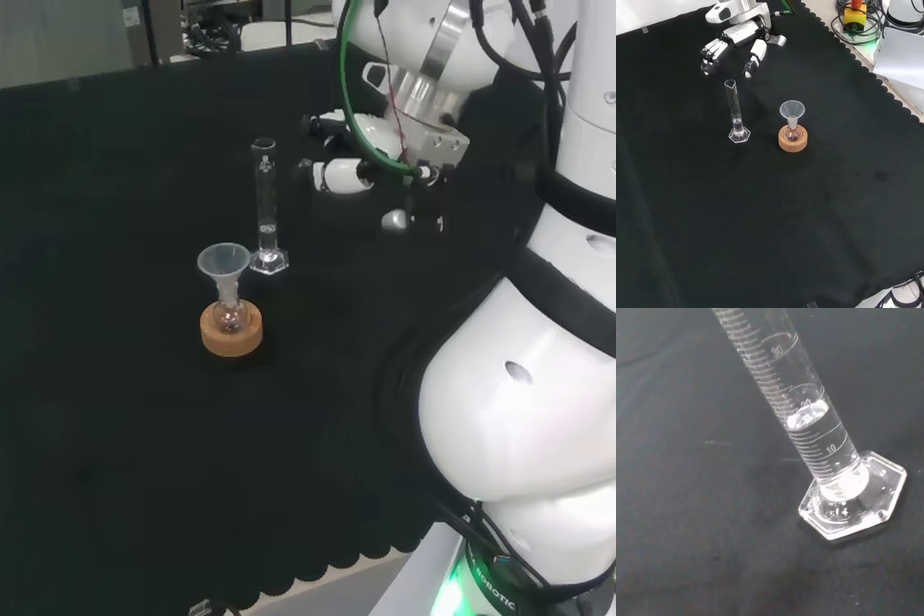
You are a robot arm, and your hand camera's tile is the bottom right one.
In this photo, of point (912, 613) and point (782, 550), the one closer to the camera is point (912, 613).
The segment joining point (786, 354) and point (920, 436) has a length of 109 mm.
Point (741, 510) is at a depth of 311 mm.
